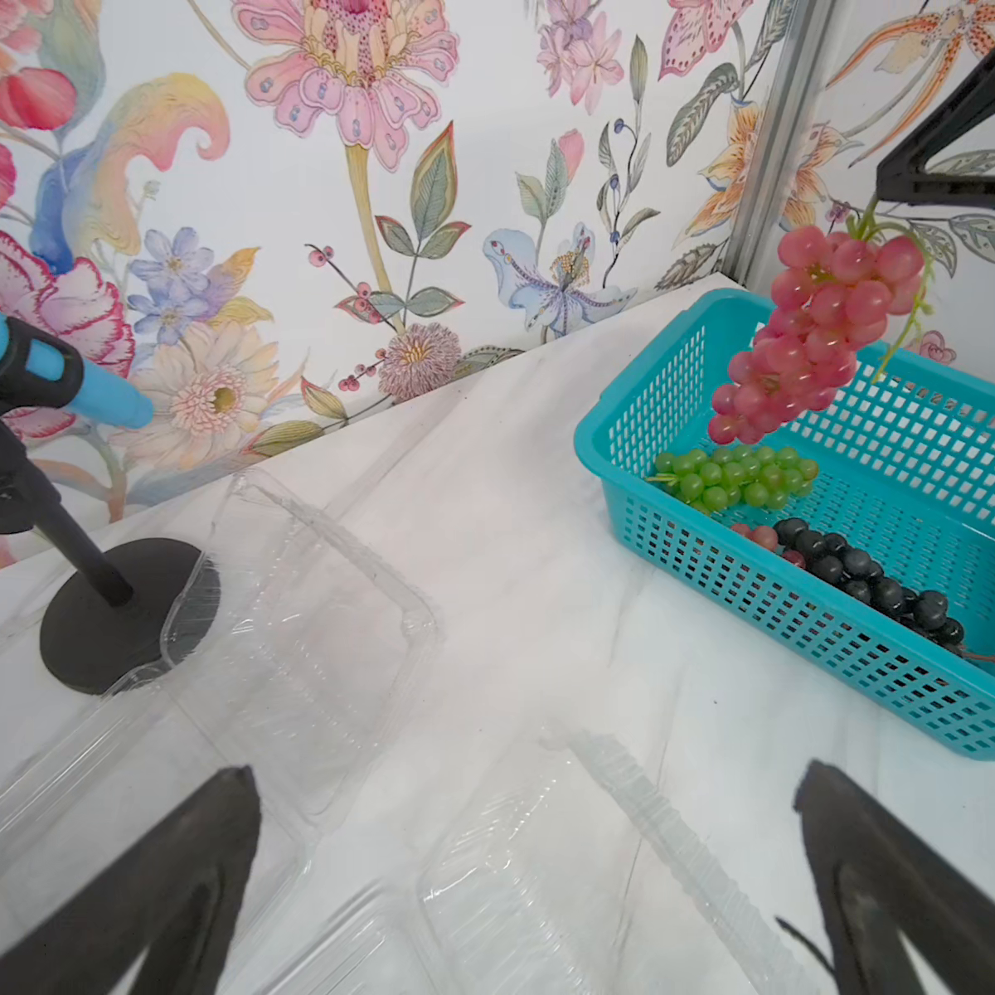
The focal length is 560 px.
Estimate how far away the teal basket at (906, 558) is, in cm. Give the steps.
Physical size ≈ 24.7 cm
Edge pixels: (857, 688), (976, 378)
Apparent size = √((976 − 857)² + (688 − 378)²) = 332 px
Depth = focal length × physical size ÷ apparent size = 560 × 24.7 ÷ 332 = 41.7 cm
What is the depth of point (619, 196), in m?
0.583
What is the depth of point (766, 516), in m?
0.472
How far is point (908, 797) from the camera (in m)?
0.341
